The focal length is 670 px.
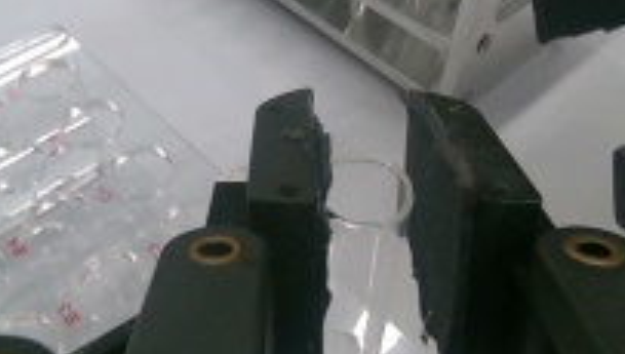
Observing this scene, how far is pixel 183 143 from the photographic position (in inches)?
7.17

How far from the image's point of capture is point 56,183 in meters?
0.17

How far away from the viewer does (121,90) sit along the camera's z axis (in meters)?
0.19

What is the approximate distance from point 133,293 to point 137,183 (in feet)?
0.11

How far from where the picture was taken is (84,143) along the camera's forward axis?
18.2cm

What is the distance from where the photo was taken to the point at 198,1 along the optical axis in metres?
0.34

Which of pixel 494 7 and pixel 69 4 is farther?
pixel 69 4

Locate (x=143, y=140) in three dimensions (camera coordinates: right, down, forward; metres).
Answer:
(-0.047, -0.010, 0.183)

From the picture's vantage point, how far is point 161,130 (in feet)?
0.61

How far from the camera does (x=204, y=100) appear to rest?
11.48 inches

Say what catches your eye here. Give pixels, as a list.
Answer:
- clear tube (358, 232)

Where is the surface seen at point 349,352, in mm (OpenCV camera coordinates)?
(7, 35, 137)

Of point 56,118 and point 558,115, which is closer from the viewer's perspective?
point 56,118

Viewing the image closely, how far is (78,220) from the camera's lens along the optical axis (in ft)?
0.55

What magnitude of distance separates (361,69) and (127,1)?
127mm

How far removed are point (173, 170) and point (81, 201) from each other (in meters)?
0.03

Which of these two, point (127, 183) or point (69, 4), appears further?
point (69, 4)
